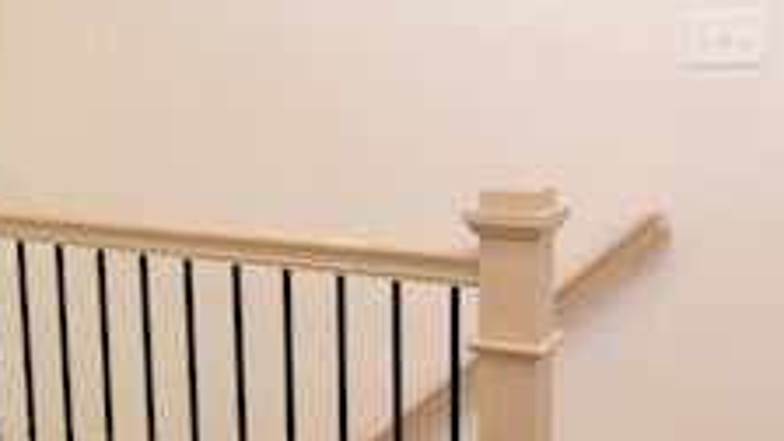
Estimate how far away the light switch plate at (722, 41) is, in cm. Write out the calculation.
Endpoints: (686, 38), (767, 38)
Real size ≈ 18.1 cm
Size in pixels = 767 − 686 = 81 px
Focal length ≈ 950 px
Depth = focal length × real size ÷ size in pixels = 950 × 18.1 ÷ 81 = 212.3 cm
